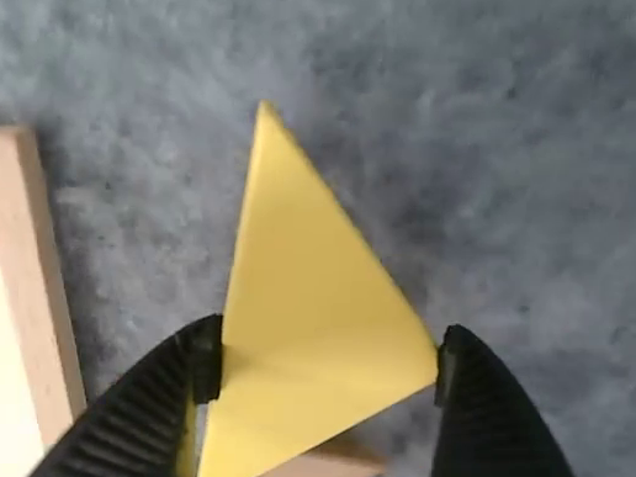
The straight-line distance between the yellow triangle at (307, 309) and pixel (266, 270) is 1.2 cm.
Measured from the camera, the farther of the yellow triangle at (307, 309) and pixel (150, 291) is pixel (150, 291).
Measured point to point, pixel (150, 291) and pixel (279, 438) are 4.6 cm apart.
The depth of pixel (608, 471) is 15.3 cm.
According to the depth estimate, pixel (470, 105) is 11.6 cm from the camera.
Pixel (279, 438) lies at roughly 12.4 cm from the camera.
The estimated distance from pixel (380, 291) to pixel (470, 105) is 4.3 cm.
